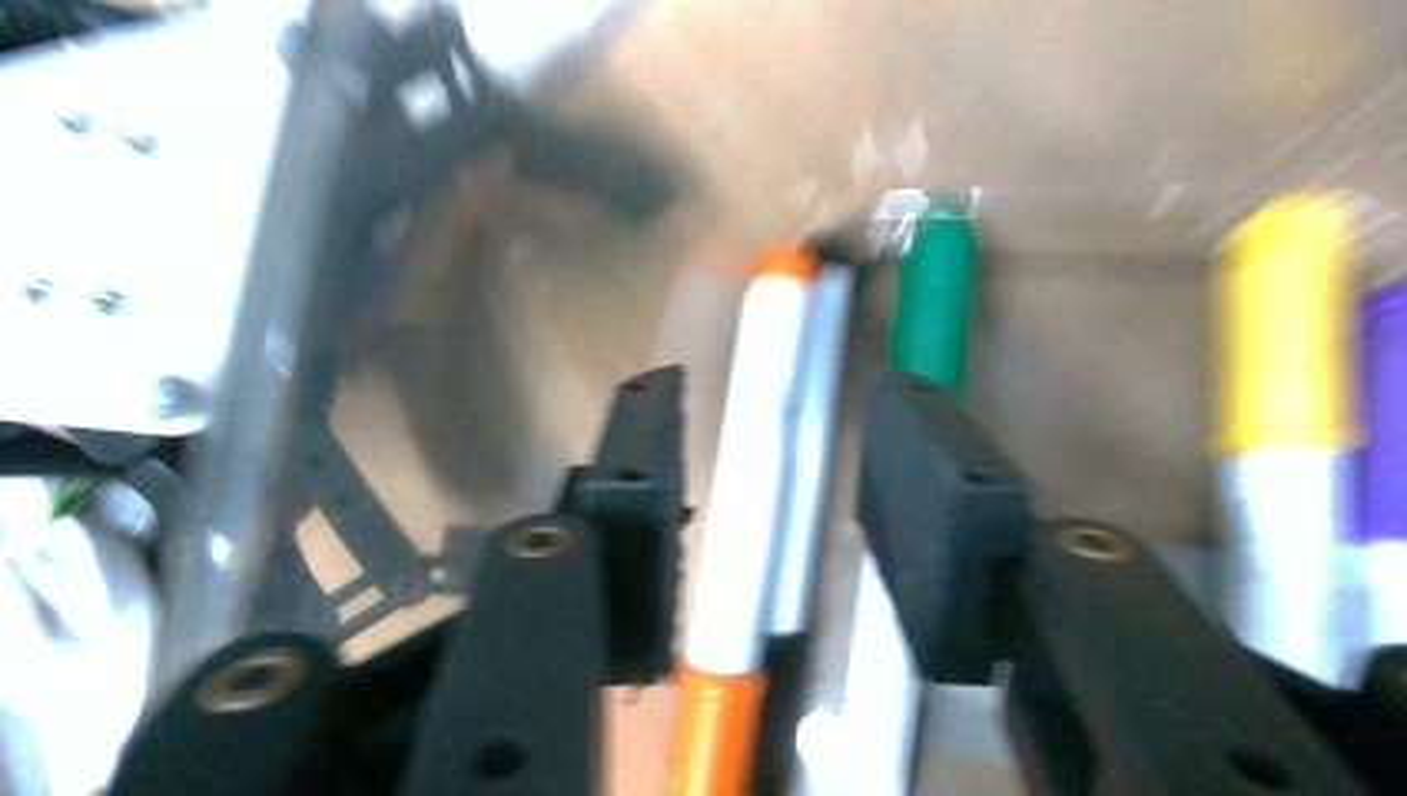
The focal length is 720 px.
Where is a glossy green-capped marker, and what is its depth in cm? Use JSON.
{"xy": [930, 330], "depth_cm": 15.9}
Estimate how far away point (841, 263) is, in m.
0.180
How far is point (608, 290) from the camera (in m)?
0.206
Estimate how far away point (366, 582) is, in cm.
15.9
